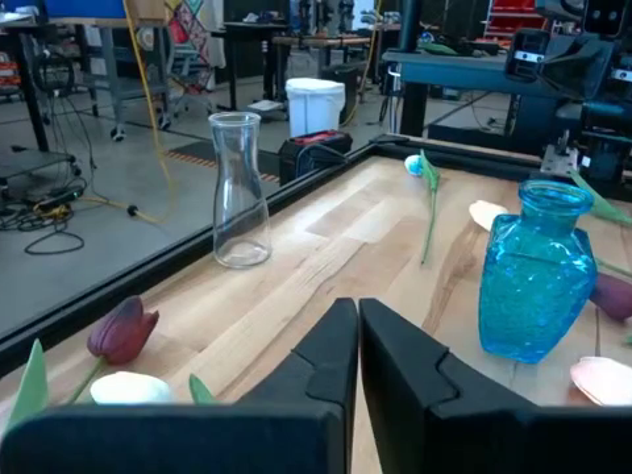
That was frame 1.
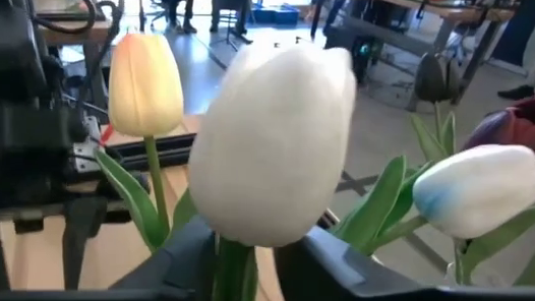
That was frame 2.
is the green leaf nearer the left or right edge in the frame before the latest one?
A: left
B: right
A: left

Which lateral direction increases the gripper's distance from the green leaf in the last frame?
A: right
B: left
A: right

